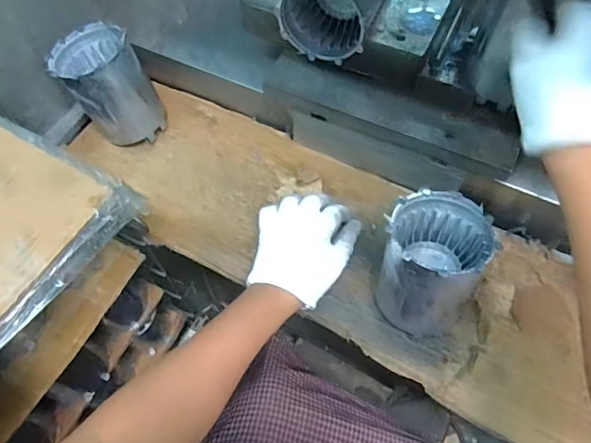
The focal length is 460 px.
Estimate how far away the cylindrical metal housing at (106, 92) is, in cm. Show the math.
Endpoints: (71, 32), (161, 132)
True size ≈ 16.9 cm
Size in pixels = sqrt((161 - 71)^2 + (132 - 32)^2) = 135 px
Distance from the camera = focal length * true size / size in pixels = 460 * 16.9 / 135 = 57.6 cm
